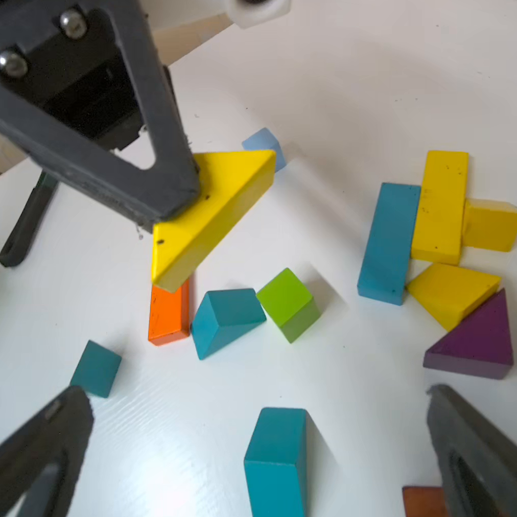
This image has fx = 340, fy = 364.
From the image, the width of the lime-green cube at (287,298) is estimated at 39 millimetres.
From the viewpoint of this photo, the lime-green cube at (287,298) is 232 millimetres away.
